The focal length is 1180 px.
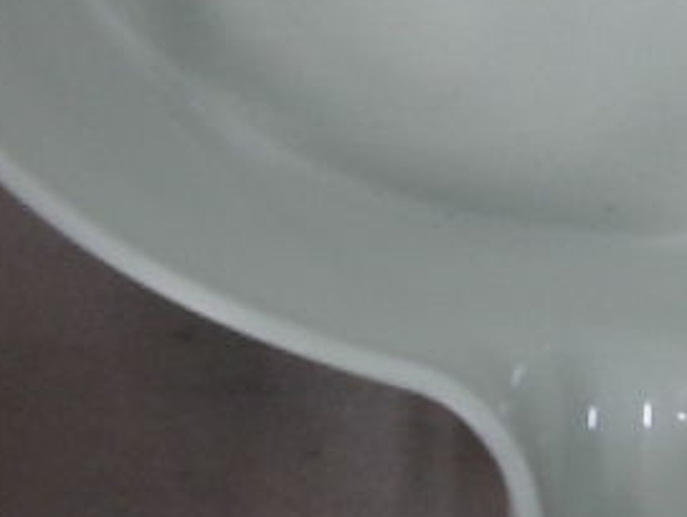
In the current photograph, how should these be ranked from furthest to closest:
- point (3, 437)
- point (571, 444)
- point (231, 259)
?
point (3, 437)
point (231, 259)
point (571, 444)

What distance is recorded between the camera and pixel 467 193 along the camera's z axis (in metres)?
0.198

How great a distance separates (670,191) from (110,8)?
9.7 centimetres

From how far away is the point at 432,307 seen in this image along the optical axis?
0.166 m

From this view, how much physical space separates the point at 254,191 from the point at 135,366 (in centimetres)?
3.8

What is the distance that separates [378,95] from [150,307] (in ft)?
0.175

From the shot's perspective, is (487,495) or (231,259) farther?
(487,495)

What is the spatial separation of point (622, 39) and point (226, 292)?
0.266 ft

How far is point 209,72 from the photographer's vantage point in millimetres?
201

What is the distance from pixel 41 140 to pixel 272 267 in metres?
0.035

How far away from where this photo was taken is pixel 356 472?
0.207 metres

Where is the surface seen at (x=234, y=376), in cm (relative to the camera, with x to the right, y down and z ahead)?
(-1.9, 2.0, 20.7)

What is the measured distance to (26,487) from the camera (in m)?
0.214

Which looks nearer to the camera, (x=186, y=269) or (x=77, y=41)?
(x=186, y=269)

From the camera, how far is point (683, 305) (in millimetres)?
166

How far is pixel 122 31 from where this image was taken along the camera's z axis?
0.202 metres

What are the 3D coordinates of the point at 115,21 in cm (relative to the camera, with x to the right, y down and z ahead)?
(-3.7, -3.9, 20.2)

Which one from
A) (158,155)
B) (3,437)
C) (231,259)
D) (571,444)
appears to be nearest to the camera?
(571,444)

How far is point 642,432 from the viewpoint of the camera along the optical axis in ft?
0.479

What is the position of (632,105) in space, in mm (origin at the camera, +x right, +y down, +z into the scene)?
(48, -26, 193)

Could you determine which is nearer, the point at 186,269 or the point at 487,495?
the point at 186,269

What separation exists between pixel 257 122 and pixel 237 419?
0.051 metres

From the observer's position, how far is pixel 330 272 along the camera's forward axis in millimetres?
174
